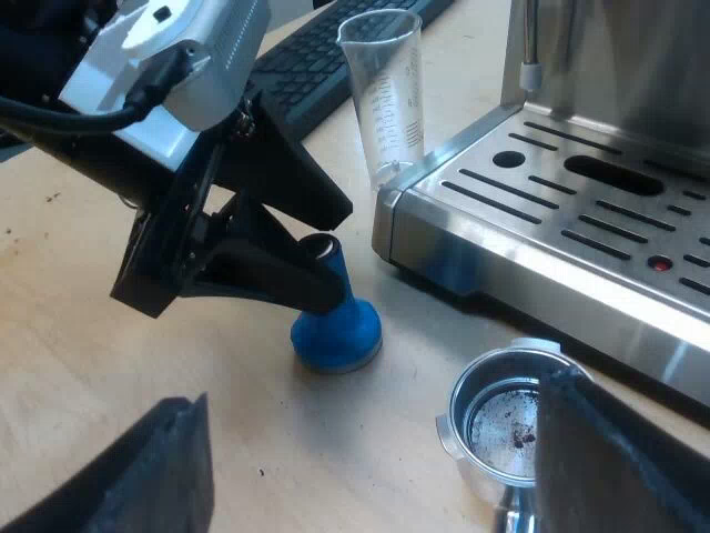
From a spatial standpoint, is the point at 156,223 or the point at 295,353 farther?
the point at 295,353

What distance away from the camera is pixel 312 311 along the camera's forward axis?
32.3 cm

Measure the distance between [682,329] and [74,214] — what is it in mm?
439

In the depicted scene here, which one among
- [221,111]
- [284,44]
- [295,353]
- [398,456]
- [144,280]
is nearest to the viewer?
[221,111]

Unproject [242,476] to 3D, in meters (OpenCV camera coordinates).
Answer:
(-0.060, 0.096, 0.331)

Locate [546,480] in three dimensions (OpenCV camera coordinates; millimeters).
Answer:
(30, 34, 115)

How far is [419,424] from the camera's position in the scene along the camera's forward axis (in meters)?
0.34

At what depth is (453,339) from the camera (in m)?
0.38

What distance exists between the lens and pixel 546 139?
412 millimetres

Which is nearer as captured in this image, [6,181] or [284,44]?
[6,181]

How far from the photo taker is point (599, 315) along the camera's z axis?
316mm

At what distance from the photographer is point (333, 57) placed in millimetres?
643

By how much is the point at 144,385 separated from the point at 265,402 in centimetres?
7.5

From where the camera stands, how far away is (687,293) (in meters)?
0.30

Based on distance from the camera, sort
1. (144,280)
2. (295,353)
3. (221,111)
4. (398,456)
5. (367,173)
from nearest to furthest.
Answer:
(221,111)
(144,280)
(398,456)
(295,353)
(367,173)

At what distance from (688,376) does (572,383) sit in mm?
217

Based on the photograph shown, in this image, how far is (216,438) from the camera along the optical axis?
35.0cm

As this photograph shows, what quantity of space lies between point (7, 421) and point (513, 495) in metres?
0.28

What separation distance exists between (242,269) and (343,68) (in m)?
0.37

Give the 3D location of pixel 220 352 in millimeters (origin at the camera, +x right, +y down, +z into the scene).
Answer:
(-85, 43, 396)

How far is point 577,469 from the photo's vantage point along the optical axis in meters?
0.10

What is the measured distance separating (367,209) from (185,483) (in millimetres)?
390

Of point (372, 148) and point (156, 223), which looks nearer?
point (156, 223)
